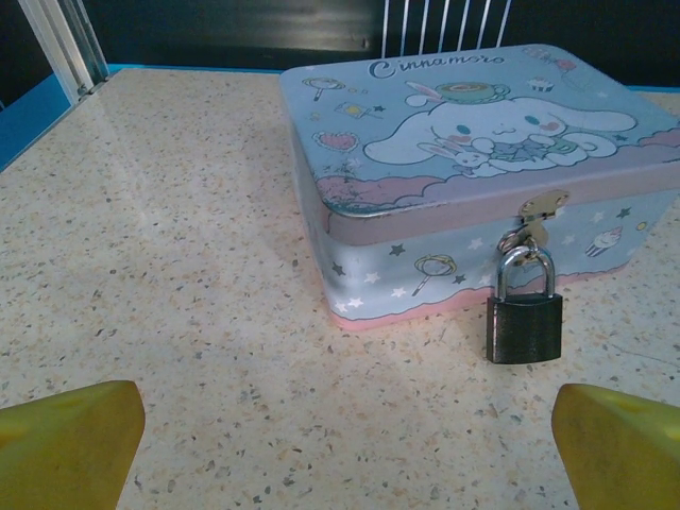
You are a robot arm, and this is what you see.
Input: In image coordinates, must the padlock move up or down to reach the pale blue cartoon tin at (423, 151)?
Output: up
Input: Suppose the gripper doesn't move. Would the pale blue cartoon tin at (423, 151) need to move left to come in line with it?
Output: Yes.
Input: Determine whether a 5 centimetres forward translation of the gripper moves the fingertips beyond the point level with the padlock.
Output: No.
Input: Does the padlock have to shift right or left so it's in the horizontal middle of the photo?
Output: left
